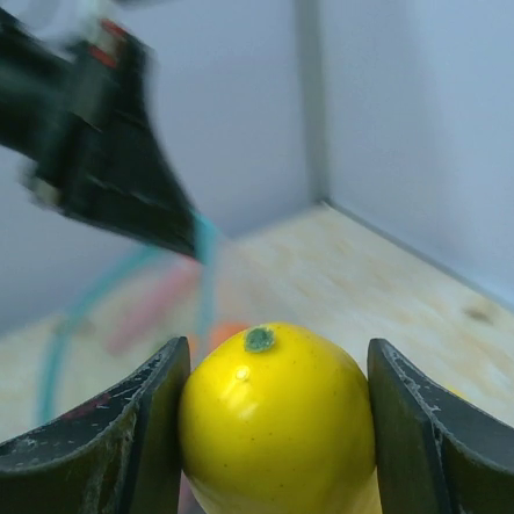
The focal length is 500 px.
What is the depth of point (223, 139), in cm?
81.7
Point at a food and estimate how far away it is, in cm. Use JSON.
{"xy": [277, 440], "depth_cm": 10.6}
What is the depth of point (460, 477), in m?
0.071
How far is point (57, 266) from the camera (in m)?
0.765
